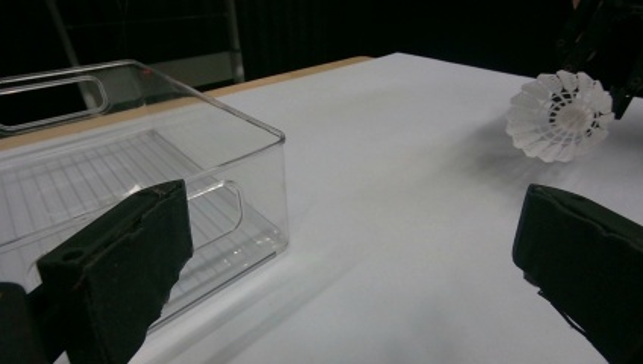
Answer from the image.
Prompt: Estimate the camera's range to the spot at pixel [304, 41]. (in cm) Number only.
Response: 209.2

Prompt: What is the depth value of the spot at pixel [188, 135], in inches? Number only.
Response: 11.3

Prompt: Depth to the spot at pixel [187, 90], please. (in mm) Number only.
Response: 249

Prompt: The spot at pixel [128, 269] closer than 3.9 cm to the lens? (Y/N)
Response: N

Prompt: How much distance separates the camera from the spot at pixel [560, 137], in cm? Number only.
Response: 25.9

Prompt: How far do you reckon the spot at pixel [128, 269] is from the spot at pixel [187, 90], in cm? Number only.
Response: 21.5

